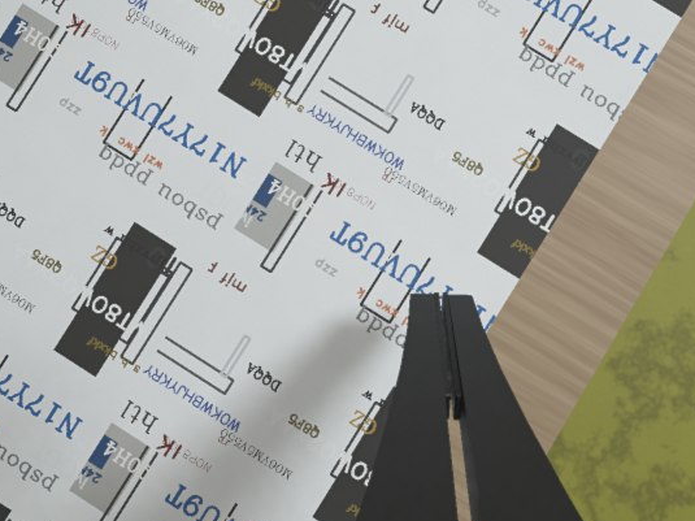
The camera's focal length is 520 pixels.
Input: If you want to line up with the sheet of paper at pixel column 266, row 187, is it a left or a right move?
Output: left
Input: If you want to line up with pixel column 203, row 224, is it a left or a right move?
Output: left
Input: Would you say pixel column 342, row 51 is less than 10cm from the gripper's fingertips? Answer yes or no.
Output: Yes
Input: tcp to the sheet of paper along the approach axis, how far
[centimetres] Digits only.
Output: 3.4
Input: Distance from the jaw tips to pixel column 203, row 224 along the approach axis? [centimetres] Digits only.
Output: 3.0
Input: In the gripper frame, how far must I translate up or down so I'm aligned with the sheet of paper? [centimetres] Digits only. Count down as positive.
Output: -1.7
